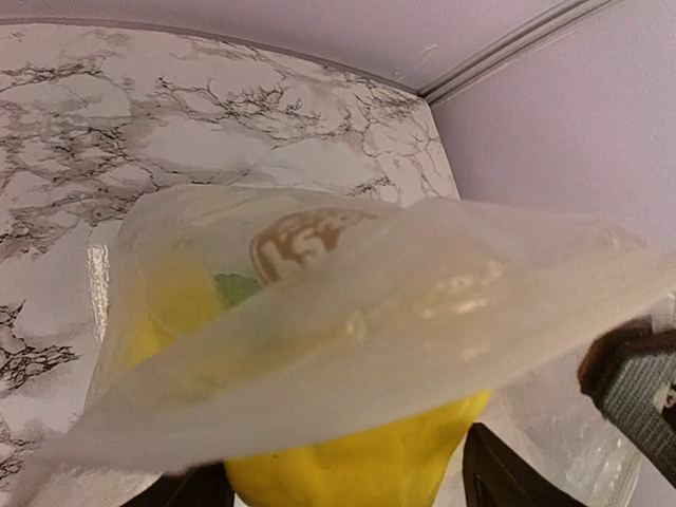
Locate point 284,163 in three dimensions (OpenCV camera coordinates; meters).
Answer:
(-0.063, -0.102, 0.363)

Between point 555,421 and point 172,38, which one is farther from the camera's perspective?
point 555,421

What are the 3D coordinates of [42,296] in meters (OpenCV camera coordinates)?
(-0.218, 0.026, 0.193)

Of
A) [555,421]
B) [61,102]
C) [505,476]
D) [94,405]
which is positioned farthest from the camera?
[555,421]

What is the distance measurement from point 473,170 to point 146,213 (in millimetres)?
528

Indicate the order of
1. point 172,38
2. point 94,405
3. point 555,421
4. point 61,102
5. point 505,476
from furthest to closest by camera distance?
point 555,421
point 172,38
point 61,102
point 94,405
point 505,476

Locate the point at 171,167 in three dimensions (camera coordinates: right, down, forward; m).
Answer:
(-0.153, -0.082, 0.283)

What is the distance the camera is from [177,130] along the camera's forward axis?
0.293 metres

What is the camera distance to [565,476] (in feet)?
1.606

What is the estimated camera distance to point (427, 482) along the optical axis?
9.1cm

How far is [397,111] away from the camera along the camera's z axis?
20.78 inches

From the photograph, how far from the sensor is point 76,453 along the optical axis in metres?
0.178

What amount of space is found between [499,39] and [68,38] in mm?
608

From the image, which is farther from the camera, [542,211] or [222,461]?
[542,211]

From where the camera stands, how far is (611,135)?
405 millimetres

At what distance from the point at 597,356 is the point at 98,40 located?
16.90 inches

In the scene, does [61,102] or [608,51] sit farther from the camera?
[608,51]

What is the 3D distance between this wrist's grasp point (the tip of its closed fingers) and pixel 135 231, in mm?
241

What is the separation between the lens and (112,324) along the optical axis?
22.1 cm

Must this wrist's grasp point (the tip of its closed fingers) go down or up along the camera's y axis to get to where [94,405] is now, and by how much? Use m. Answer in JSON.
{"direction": "down", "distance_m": 0.047}

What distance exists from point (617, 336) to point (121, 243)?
0.973 feet

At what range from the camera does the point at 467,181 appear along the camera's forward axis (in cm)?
60.3

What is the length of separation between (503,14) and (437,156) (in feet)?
0.873

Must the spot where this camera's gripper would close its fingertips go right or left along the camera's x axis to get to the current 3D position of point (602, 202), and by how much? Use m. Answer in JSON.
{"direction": "right", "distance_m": 0.384}

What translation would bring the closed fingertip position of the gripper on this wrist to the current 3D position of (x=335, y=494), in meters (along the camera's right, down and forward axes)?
(-0.004, 0.013, -0.007)

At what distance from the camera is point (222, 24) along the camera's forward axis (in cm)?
35.1

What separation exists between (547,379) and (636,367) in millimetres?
574
